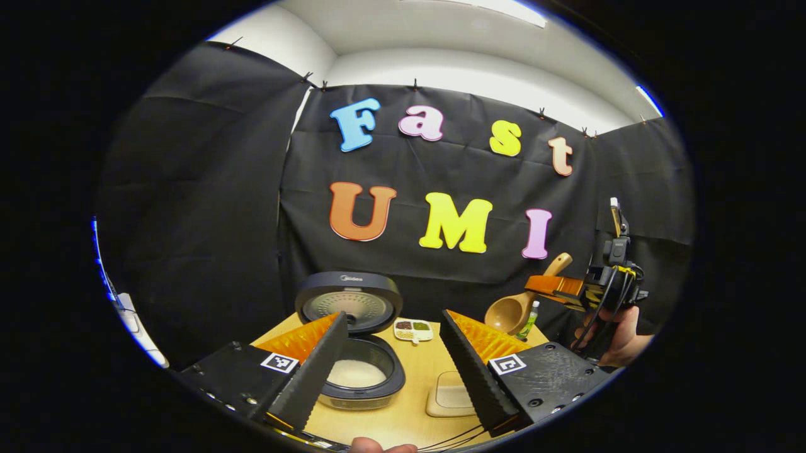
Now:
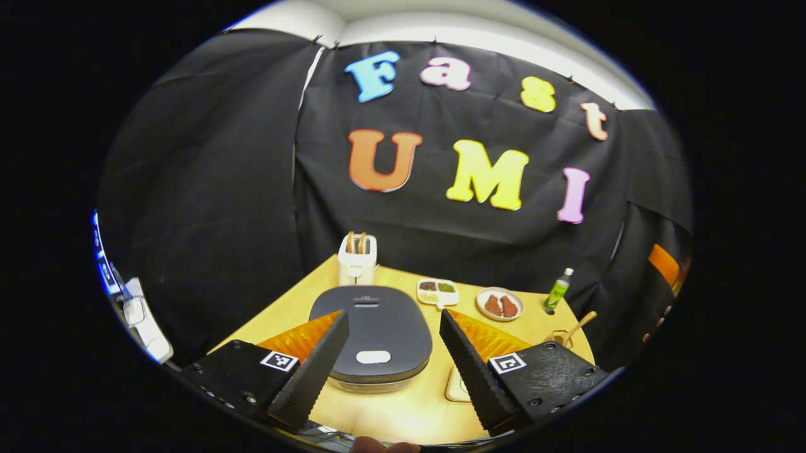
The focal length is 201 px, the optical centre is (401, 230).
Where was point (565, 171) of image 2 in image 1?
[528, 212]
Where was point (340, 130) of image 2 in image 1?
[322, 179]
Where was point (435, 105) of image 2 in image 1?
[410, 157]
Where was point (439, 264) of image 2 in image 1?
[414, 306]
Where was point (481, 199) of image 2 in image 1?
[450, 245]
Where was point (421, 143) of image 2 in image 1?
[396, 196]
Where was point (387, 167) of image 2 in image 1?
[365, 219]
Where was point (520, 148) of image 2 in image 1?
[485, 196]
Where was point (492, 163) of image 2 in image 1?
[460, 213]
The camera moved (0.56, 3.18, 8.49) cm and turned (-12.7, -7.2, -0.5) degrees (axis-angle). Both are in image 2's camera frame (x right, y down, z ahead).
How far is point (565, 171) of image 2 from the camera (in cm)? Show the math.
Same point in image 1: (528, 212)
Lens distortion: too large to triangulate
Estimated depth ≈ 63.2 cm
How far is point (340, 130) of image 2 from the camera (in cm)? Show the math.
Same point in image 1: (322, 179)
Lens distortion: too large to triangulate
Estimated depth ≈ 75.8 cm
